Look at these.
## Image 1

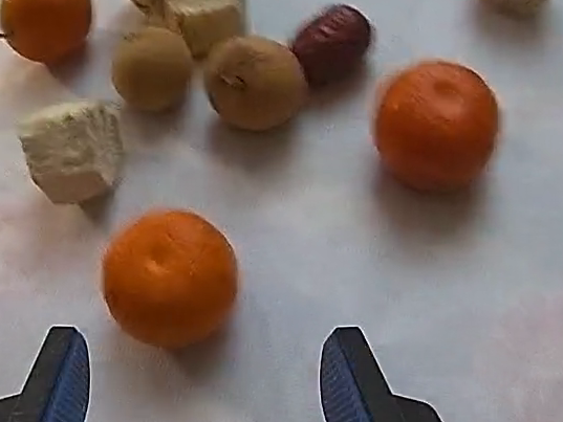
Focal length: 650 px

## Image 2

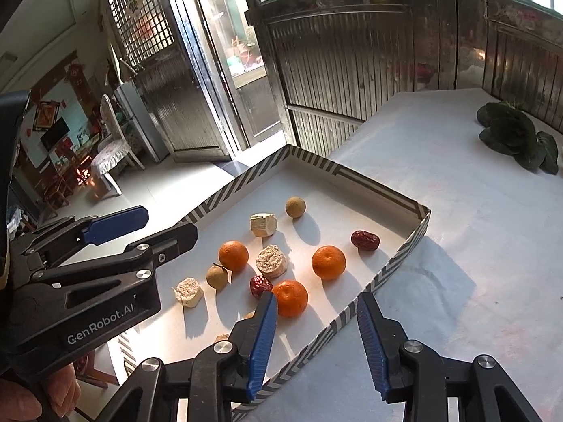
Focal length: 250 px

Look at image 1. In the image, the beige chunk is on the left.
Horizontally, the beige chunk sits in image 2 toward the left.
